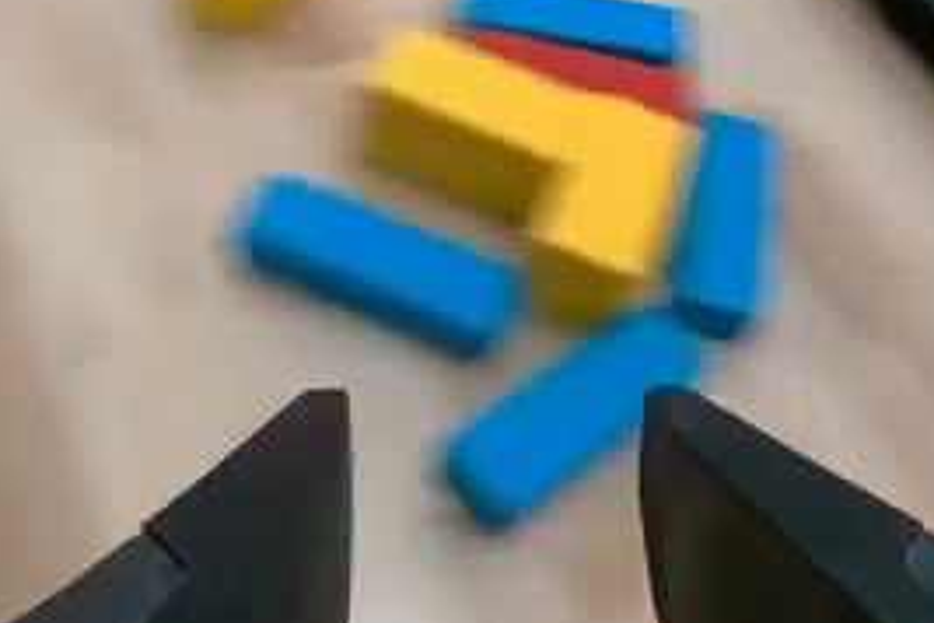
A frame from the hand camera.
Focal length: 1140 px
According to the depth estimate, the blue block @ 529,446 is twenty-eight centimetres from the camera.
